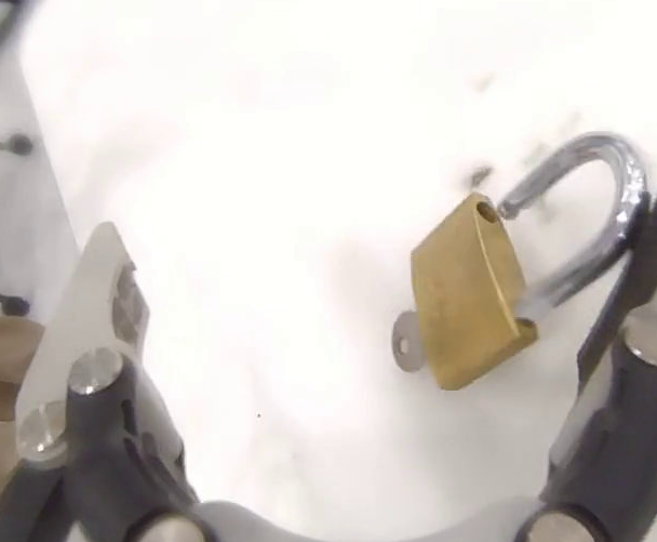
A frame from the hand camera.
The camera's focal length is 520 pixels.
The z-distance from the camera to pixel column 363, row 236 is 18.4 cm.
The camera sees pixel column 367, row 276 at a depth of 18.1 cm.
Looking at pixel column 353, row 23 and pixel column 112, row 88, the camera sits closer to pixel column 353, row 23.
In camera coordinates, pixel column 337, row 434 has a depth of 18.4 cm.
